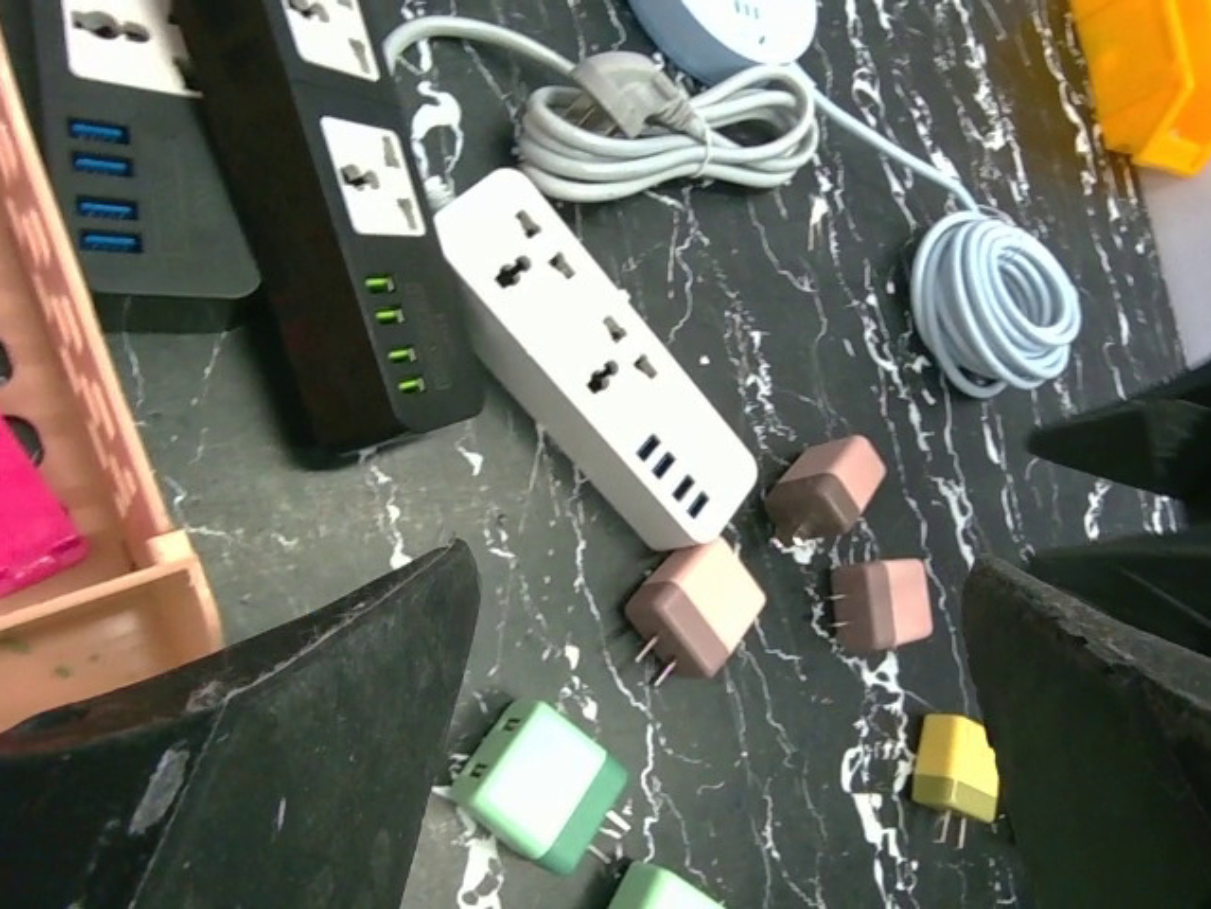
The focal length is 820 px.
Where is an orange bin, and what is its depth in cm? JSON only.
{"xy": [1166, 86], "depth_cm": 65.7}
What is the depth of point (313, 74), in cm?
23.2
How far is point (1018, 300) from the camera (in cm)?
50.2
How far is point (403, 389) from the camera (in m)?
0.248
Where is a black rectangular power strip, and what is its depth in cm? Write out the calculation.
Location: (301, 108)
Opposite edges: (248, 234), (415, 178)
Apparent span = √((415 - 248)² + (234 - 178)²) = 176 px
Real span ≈ 5.3 cm
Depth = focal length · real span / apparent span = 820 · 5.3 / 176 = 24.7 cm
